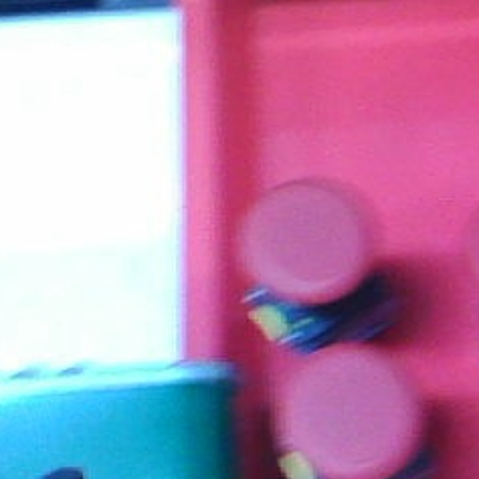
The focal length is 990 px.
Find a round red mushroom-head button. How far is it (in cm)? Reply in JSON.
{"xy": [348, 405], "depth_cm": 25.8}
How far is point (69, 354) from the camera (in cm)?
35.0
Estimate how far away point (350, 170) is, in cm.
36.8
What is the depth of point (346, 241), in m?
0.28
